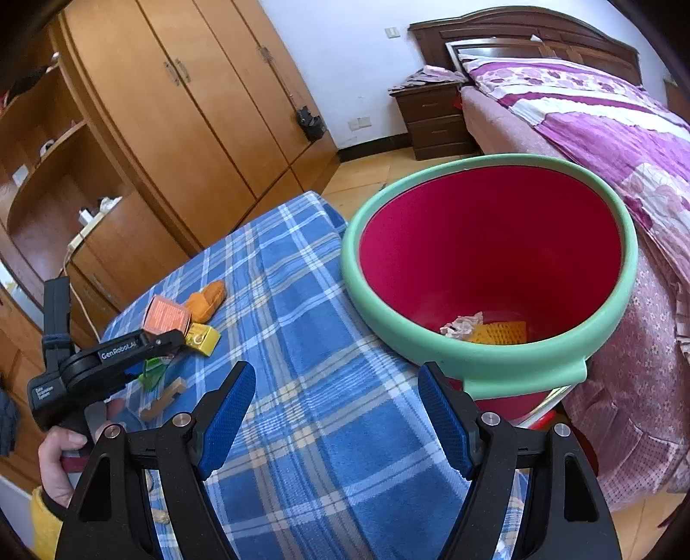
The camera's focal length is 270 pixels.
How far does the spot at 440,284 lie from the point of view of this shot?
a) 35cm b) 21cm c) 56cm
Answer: a
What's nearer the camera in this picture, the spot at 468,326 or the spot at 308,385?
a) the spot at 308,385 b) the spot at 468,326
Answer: a
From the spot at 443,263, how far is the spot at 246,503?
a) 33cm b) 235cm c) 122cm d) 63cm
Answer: a
